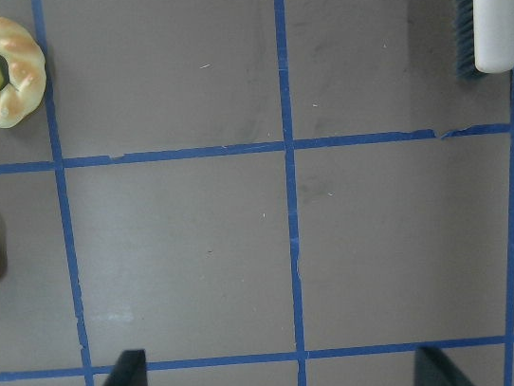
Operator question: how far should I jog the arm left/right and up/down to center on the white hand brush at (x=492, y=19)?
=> Right 201mm and up 191mm
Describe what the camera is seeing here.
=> The camera looks at a flat grey surface divided into large rectangles by dark blue lines. Most of it is empty, with a few objects cut off at the left edge and upper right corner. Two dark, blurry shapes show at the bottom edge, probably the fingers of the gripper.
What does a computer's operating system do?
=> Manages its hardware and software
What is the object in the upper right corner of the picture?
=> A white brush with dark bristles
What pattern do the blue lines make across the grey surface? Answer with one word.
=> Grid
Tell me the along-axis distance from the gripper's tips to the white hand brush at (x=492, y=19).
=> Roughly 244mm
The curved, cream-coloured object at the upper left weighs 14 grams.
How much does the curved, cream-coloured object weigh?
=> It weighs 14 grams.
